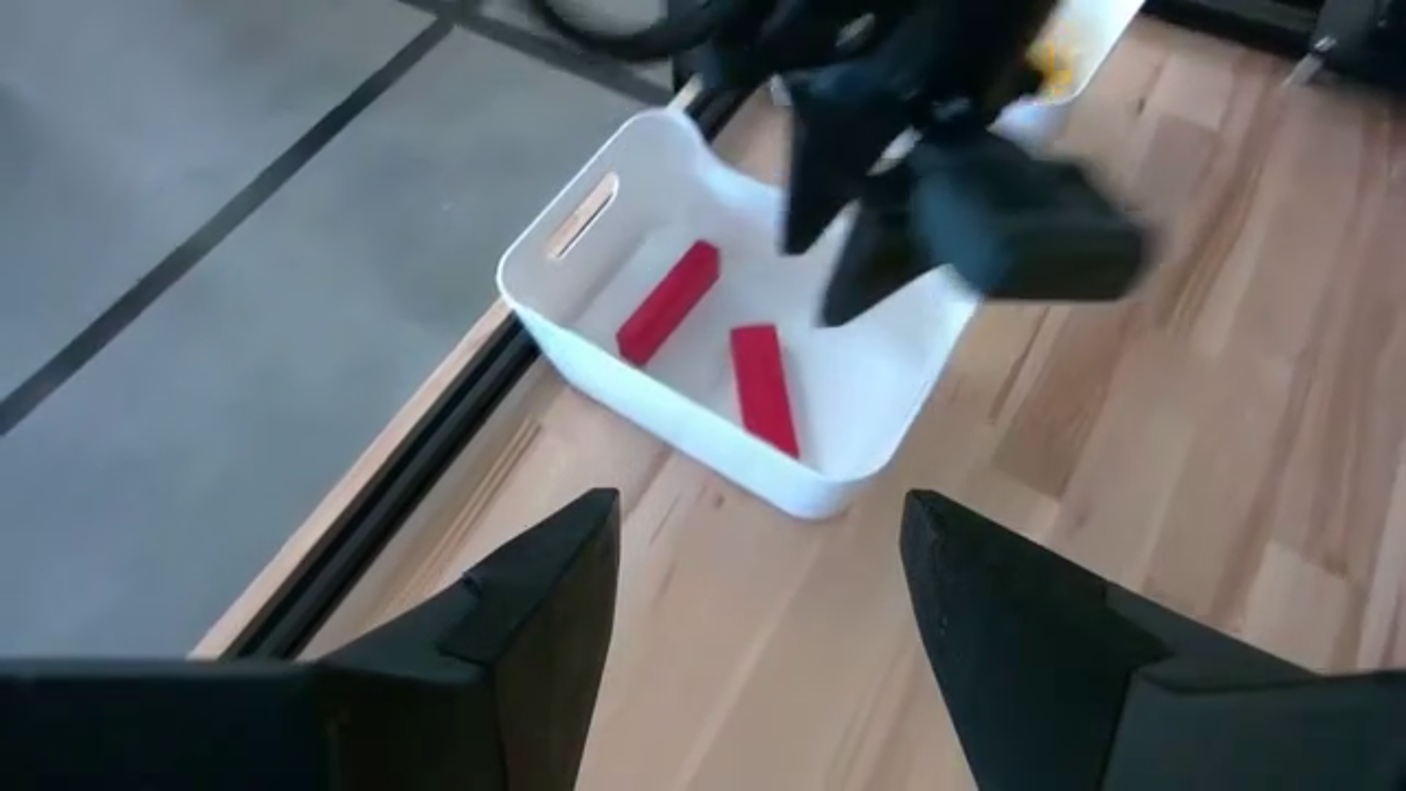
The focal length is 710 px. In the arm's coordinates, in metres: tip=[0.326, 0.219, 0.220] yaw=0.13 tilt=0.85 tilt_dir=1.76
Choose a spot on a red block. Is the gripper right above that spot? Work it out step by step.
Red block: pixel (690, 277)
Where the gripper would land: (768, 698)
Gap right in the picture ≈ -0.033 m
Gap up in the picture ≈ 0.210 m
Picture right, in the arm's axes = (cos(yaw), sin(yaw)) = (cos(0.13), sin(0.13)) = (0.992, 0.130)
Picture up, in the arm's axes = (-sin(yaw), cos(yaw)) = (-0.130, 0.992)
Move = gap right × picture right + gap up × picture up = -0.033 × (0.992, 0.130) + 0.210 × (-0.130, 0.992) = (-0.060, 0.204) m
Target = tip + move = (0.326, 0.219) + (-0.060, 0.204) = (0.266, 0.423) m
Length of the move = √((-0.060)² + 0.204²) = 0.213 m
Lined up (within 0.02 m)? 0.213 ≥ 0.02, so no
